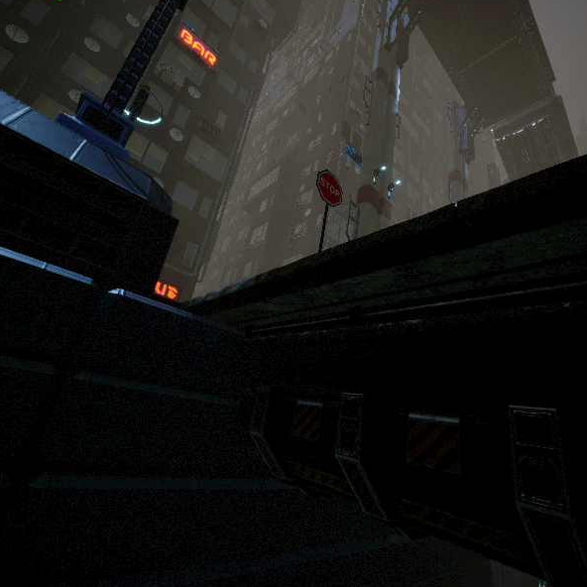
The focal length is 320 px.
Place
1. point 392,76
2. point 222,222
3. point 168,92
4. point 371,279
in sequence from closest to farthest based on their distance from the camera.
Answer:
point 371,279 → point 168,92 → point 392,76 → point 222,222

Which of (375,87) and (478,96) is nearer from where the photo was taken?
(375,87)

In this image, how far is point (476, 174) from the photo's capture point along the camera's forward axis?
4912 cm

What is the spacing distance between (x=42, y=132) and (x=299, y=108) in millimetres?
35097

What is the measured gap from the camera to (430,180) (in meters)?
38.5

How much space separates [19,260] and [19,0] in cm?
1599

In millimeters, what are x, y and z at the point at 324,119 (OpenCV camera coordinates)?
(2695, -15096, 27117)

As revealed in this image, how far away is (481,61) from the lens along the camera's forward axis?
78.2 feet

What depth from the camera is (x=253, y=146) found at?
38.1 meters

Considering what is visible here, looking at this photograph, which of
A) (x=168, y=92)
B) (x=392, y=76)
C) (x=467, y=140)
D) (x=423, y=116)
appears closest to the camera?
(x=168, y=92)

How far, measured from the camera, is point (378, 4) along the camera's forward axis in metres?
32.8

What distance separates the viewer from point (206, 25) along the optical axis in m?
17.7

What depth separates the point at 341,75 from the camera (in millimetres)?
27911

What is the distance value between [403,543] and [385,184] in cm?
1538

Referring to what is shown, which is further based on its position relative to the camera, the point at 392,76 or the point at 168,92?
the point at 392,76

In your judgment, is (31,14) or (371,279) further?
(31,14)

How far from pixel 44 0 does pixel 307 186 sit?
16.9m

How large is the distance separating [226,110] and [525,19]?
21834 millimetres

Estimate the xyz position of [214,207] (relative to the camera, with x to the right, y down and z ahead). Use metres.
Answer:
(-4.34, -4.77, 17.47)

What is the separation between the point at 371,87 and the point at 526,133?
1738cm

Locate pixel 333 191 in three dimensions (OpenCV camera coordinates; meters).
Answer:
(0.53, -1.35, 4.14)

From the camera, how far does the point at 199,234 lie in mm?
16988

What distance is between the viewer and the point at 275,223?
24.5 m
